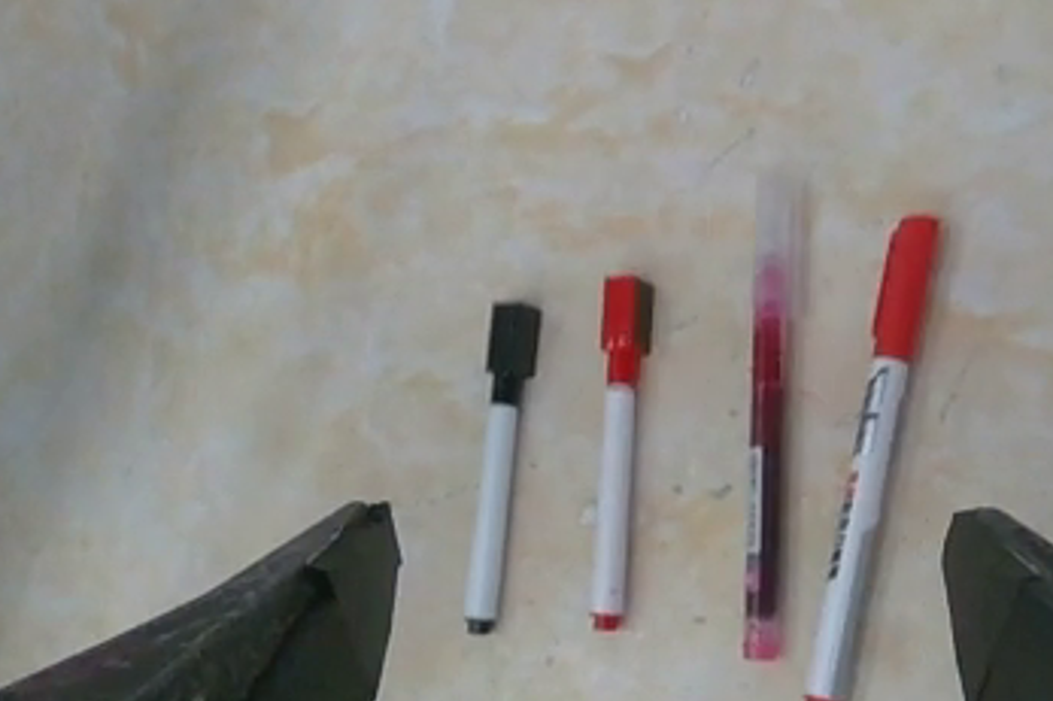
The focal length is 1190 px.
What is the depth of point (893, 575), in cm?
32.2
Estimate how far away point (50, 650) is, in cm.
44.9
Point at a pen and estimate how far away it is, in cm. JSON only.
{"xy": [911, 247], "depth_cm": 32.9}
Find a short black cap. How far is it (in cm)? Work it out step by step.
Location: (514, 323)
Edge pixels: (507, 401), (517, 304)
Size in the image = √((517 - 507)² + (401 - 304)²) = 98 px
Real size ≈ 3.1 cm
Depth = focal length · real size / size in the image = 1190 · 3.1 / 98 = 37.6 cm
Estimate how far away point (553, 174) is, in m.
0.40
